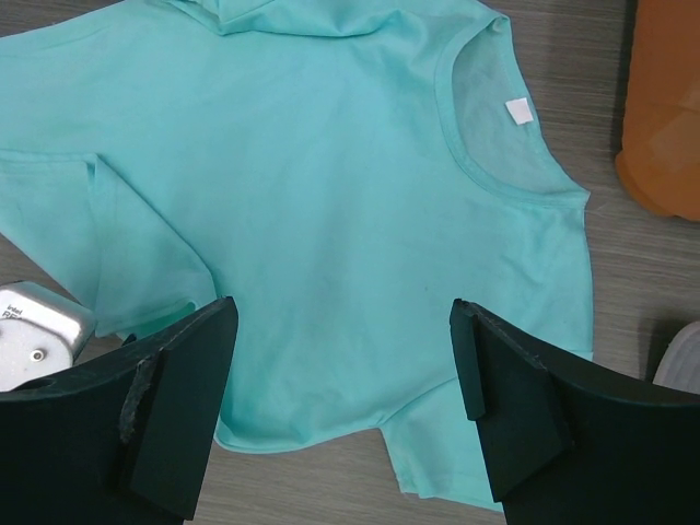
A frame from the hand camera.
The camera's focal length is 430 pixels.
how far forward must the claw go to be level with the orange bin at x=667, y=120 Around 18.1cm to go.
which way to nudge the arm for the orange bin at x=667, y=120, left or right That's right.
